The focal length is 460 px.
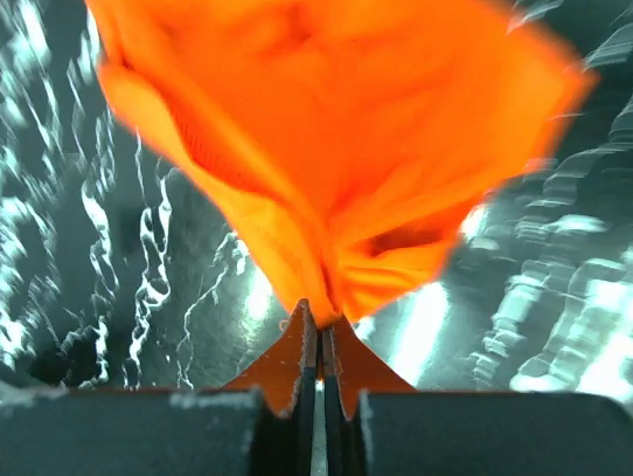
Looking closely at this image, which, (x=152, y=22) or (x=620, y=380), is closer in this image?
(x=620, y=380)

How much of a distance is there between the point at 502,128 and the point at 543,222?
62 millimetres

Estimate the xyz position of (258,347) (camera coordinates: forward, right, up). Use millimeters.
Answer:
(339, -43, -82)

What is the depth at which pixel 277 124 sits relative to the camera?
28.9cm

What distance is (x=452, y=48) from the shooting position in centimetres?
26.5

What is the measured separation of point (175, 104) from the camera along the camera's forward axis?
0.29m

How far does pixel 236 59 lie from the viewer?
293 mm

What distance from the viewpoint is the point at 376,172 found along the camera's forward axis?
28.4 centimetres

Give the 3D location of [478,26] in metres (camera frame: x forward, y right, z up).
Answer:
(0.258, 0.091, 0.119)

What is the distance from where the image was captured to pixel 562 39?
0.25 m

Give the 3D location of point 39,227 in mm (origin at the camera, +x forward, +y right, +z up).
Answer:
(372, -225, 8)

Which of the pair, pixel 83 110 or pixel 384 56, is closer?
pixel 384 56

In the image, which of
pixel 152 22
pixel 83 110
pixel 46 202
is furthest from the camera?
pixel 46 202

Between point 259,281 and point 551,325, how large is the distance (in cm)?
19.6

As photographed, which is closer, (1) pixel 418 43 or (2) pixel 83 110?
(1) pixel 418 43

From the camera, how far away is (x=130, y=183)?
0.34m

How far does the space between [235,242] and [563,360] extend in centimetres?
23.1

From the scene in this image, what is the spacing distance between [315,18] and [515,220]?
17.2 cm

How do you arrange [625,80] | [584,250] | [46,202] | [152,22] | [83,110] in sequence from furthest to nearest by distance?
[46,202]
[83,110]
[152,22]
[584,250]
[625,80]

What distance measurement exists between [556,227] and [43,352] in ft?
1.37

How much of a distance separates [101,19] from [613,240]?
1.176ft

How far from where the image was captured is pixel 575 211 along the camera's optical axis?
0.27 metres

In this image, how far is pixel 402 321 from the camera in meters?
0.31
